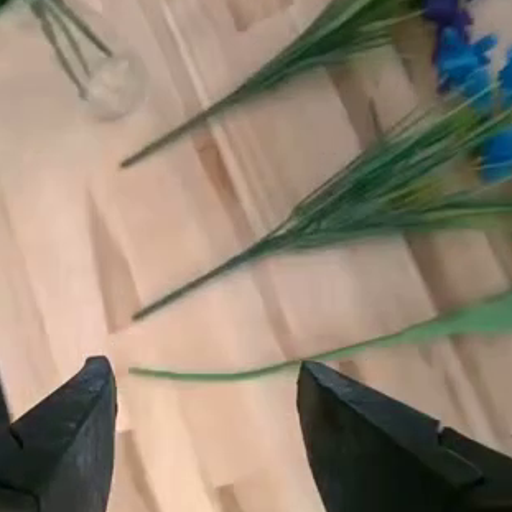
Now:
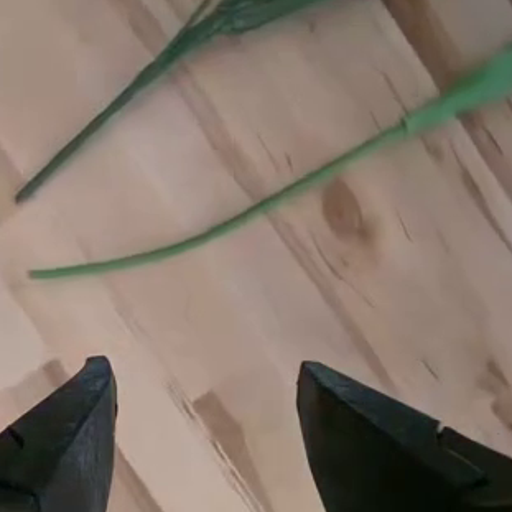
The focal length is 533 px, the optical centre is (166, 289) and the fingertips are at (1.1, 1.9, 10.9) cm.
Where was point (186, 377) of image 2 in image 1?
[214, 470]
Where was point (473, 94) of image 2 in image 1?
[462, 324]
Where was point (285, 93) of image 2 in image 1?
[326, 292]
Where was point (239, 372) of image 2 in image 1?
[252, 477]
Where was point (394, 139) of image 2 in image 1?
[399, 341]
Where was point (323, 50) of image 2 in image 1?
[357, 269]
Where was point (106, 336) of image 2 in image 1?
[168, 427]
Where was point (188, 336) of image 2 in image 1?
[223, 441]
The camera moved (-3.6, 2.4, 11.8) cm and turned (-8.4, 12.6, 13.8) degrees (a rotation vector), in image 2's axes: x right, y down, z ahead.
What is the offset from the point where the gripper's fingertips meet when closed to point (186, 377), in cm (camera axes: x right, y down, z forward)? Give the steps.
Match in image 1: (214, 470)
Lens distortion: small
Corrected for the turn = (214, 470) rotated by (8.4, -12.6, -13.8) degrees = (129, 384)
Shift in x = 129 - 186 = -57 px
Pixels from centre = 129 - 166 = -37 px
Depth = (focal length × move right - pixels from centre × move ahead) / shift = (533 × (-3.6) - (-37) × 11.8) / (-57) = (-1918.8 - (-436.6)) / (-57) = -1482.2 / (-57) = 26.0 cm
Right of the camera = (x - centre x) × depth / focal length = (186 - 166) × 26.0 / 533 = 1.0 cm
Down from the camera = (y - centre y) × depth / focal length = (377 - 289) × 26.0 / 533 = 4.3 cm
Offset = (right, down, depth) - fingertips = (1.0, 4.3, 26.0) - (1.1, 1.9, 10.9) = (-0.1, 2.4, 15.1) cm
Would the fingertips close on that exact spot? no
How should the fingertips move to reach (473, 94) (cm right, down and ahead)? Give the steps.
Match in image 1: (462, 324)
Lens distortion: small
Corrected for the turn = (462, 324) rotated by (8.4, -12.6, -13.8) degrees = (317, 194)
Shift in x = 317 - 473 = -156 px
Pixels from centre = 317 - 166 = 151 px
Depth = (focal length × move right - pixels from centre × move ahead) / shift = (533 × (-3.6) - 151 × 11.8) / (-156) = (-1918.8 - 1781.8) / (-156) = -3700.6 / (-156) = 23.7 cm
Right of the camera ≈ 13.8 cm
Down from the camera ≈ -8.8 cm
Offset = (right, down, depth) - fingertips = (13.8, -8.8, 23.7) - (1.1, 1.9, 10.9) = (12.7, -10.7, 12.8) cm
Would the fingertips close on that exact spot? no
